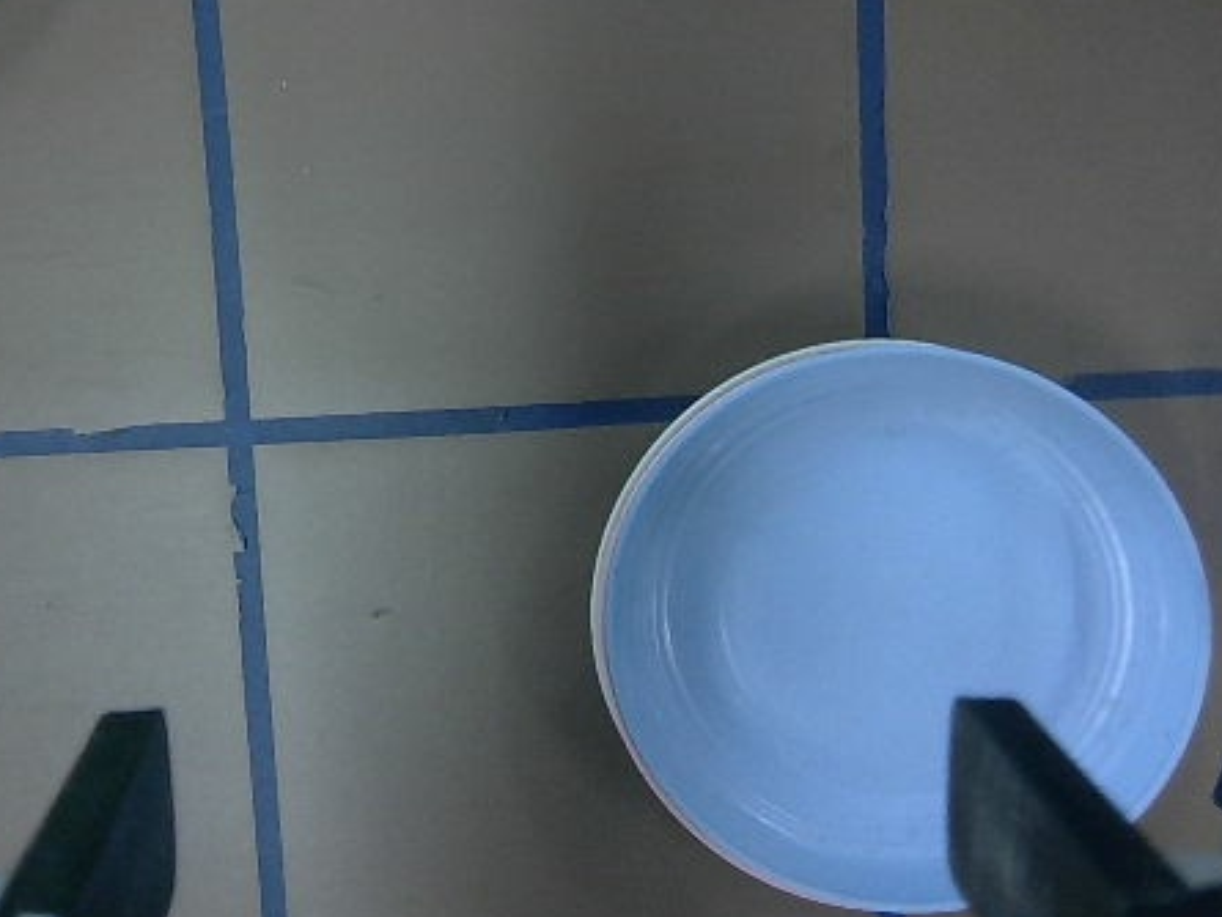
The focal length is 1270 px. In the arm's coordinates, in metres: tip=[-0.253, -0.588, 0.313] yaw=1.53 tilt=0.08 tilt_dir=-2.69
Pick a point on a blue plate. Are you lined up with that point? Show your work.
Blue plate: pixel (880, 531)
Going straight down, the gripper lands at: (524, 388)
Gap right in the image ≈ 0.131 m
Gap up in the image ≈ -0.055 m
Image right, in the arm's axes = (cos(yaw), sin(yaw)) = (cos(1.53), sin(1.53)) = (0.041, 0.999)
Image up, in the arm's axes = (-sin(yaw), cos(yaw)) = (-0.999, 0.041)
Move = gap right × image right + gap up × image up = 0.131 × (0.041, 0.999) + (-0.055) × (-0.999, 0.041) = (0.060, 0.129) m
Goal = tip + move = (-0.253, -0.588) + (0.060, 0.129) = (-0.193, -0.459) m
Distance to move = √(0.060² + 0.129²) = 0.142 m
Lined up (within 0.02 m)? 0.142 ≥ 0.02, so no
